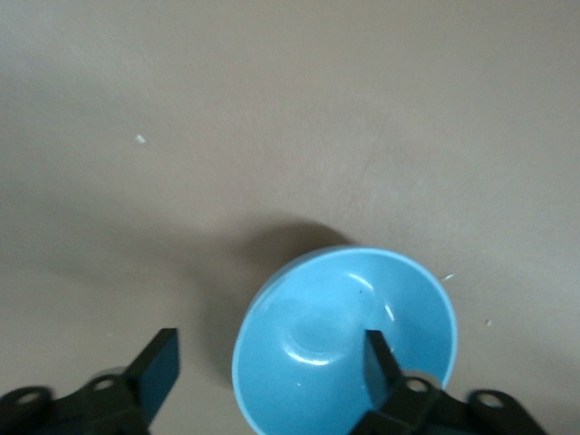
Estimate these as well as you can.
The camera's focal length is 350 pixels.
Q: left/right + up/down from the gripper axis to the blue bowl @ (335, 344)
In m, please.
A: right 0.039, then down 0.028
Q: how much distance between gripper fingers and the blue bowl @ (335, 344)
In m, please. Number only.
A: 0.086
